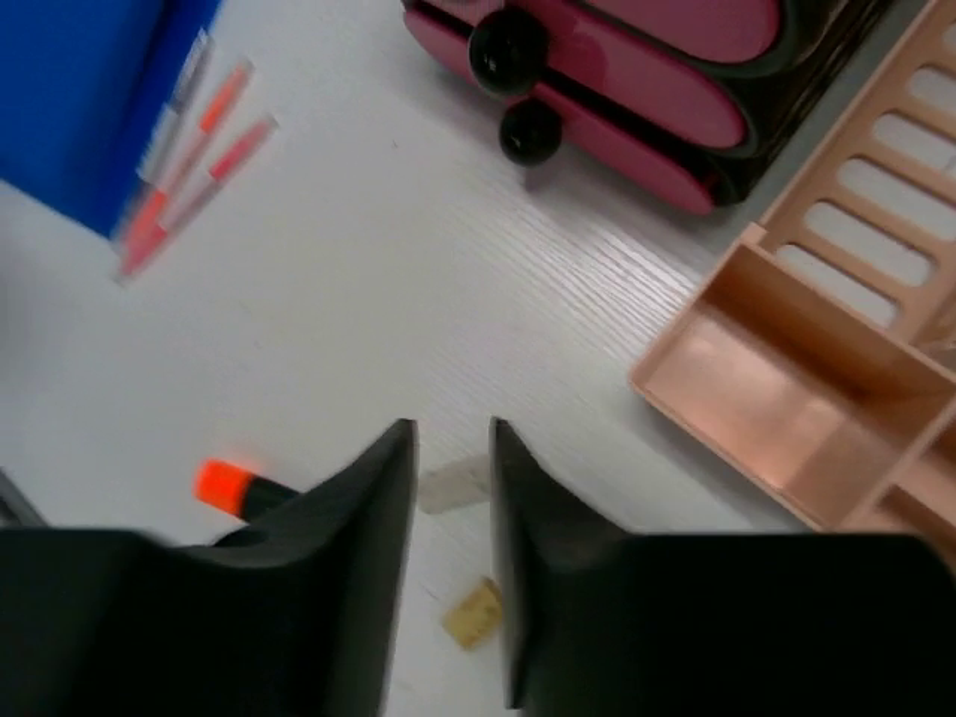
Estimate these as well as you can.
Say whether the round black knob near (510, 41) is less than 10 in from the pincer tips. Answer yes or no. yes
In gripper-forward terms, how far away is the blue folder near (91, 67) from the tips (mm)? roughly 313 mm
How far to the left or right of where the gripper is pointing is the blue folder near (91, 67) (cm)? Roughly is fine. 25 cm to the left
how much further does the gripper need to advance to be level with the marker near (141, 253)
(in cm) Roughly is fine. roughly 22 cm
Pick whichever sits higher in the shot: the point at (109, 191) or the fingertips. the point at (109, 191)
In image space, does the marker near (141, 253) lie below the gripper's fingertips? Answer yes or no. no
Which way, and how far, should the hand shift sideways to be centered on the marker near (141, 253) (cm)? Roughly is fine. 22 cm to the left
